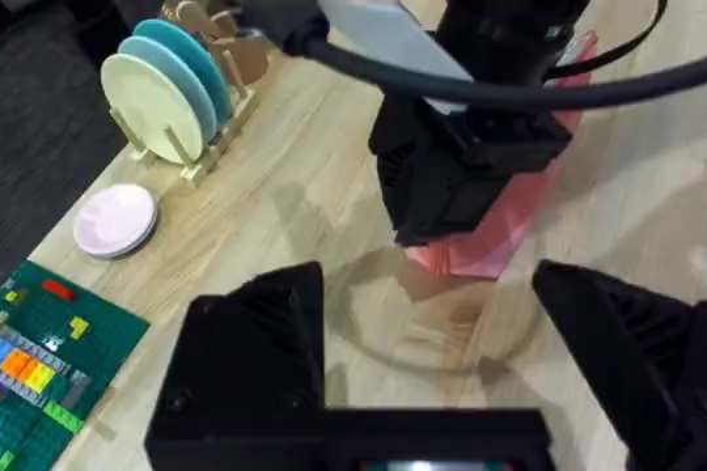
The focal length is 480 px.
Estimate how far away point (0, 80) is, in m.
2.11
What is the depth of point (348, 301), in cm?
38.5
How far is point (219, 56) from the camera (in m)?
0.51
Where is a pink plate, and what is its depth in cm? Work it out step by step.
Position in the image: (117, 216)
Opposite edges: (76, 240), (154, 201)
Apparent span = √((154 - 76)² + (240 - 201)²) = 87 px
True span ≈ 7.9 cm
Distance = focal length × true span / apparent span = 480 × 7.9 / 87 = 43.6 cm
